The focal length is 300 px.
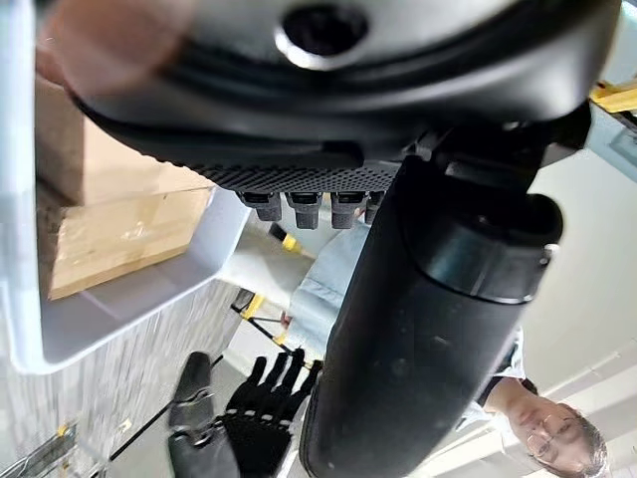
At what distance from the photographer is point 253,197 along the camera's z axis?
0.123m

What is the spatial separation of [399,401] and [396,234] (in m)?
0.042

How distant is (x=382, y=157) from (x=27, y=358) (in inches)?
21.36

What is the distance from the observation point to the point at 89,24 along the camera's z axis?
40 millimetres

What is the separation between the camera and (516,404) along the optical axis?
0.763 meters

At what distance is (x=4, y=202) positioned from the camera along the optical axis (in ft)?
0.849

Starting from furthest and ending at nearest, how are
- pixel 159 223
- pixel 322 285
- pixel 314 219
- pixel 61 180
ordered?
pixel 322 285 → pixel 159 223 → pixel 61 180 → pixel 314 219

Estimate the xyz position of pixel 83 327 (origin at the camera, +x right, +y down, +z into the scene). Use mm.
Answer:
(-391, 119, 469)

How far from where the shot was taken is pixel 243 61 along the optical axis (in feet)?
0.141

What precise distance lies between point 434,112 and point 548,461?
0.990m

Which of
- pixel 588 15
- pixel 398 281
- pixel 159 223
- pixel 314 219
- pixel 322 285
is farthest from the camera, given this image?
pixel 322 285

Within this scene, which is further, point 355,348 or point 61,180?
point 61,180

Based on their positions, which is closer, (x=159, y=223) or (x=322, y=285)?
(x=159, y=223)

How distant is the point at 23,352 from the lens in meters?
0.377

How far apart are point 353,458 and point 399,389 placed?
0.099ft

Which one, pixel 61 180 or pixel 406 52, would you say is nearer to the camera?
pixel 406 52

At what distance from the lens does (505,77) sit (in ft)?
0.138

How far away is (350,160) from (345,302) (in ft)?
0.118

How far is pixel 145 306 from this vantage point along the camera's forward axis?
0.550 meters

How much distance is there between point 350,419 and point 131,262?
62.4 centimetres

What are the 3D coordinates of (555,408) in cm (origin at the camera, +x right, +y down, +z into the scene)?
(54.7, 38.8, 73.7)

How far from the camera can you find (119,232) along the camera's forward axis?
0.508 metres

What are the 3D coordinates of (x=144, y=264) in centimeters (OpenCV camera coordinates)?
(-37.7, 2.7, 60.2)
